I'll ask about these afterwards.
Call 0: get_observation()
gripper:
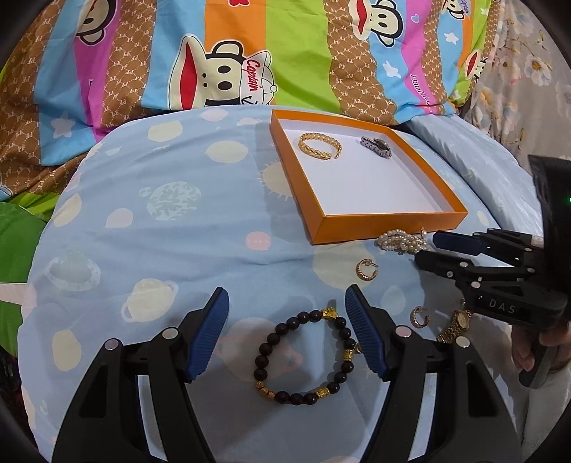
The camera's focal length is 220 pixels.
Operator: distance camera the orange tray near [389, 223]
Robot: 170 millimetres.
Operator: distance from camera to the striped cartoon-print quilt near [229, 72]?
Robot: 319 millimetres.
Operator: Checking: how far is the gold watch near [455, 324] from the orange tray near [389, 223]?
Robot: 111 millimetres.
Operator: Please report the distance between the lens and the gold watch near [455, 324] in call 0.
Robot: 133 millimetres.
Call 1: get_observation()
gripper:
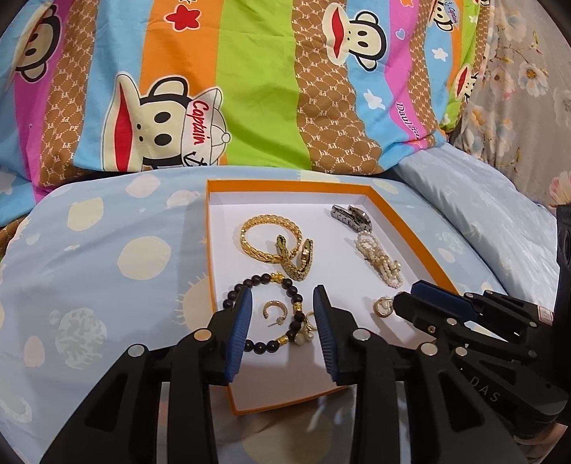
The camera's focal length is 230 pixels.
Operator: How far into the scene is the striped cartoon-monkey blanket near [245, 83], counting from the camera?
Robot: 319 millimetres.
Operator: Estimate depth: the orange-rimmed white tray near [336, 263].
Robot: 211 millimetres.
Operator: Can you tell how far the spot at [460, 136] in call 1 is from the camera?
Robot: 799 millimetres.
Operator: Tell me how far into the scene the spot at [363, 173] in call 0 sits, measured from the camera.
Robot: 252 millimetres.
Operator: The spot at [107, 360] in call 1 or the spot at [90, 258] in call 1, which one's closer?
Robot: The spot at [107, 360] in call 1.
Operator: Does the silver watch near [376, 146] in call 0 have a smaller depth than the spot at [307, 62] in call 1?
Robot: Yes.
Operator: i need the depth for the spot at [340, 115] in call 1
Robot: 407 millimetres.
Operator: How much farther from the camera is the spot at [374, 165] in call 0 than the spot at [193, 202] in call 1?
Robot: 42 millimetres.
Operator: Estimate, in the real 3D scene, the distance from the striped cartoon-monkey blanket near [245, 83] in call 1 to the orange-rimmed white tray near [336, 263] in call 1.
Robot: 317 millimetres.
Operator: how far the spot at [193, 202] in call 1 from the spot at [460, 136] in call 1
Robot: 1188 millimetres.
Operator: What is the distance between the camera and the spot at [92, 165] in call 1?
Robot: 254 millimetres.
